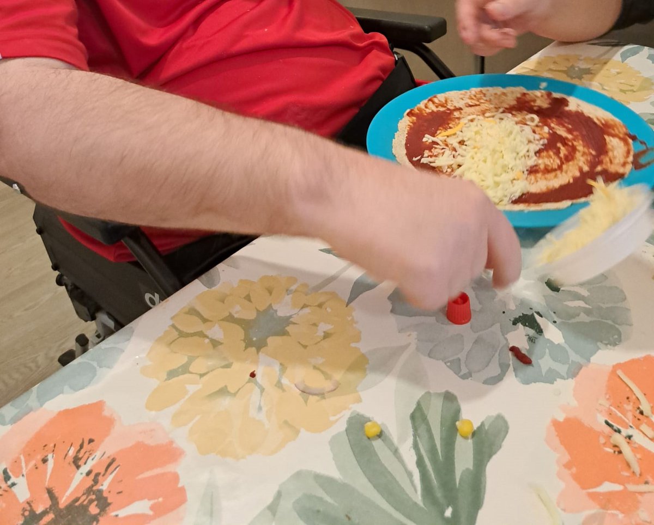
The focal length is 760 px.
how far away is the wheelchair armrest @ <401, 26> from the camera in this shot
(in centimeters) Just the number.
91.0

Can you see whether the shredded cheese @ <488, 153> or point <230, 408> is farther from the camera?
shredded cheese @ <488, 153>

Estimate the camera's range to point <176, 354>. (in centimeters) Just the number.
61.3

Checking: how far is point <81, 159> from my camera right now, in centimeters? Just the number.
56.1

depth of point <402, 348>
(in centimeters) Just the number.
60.5

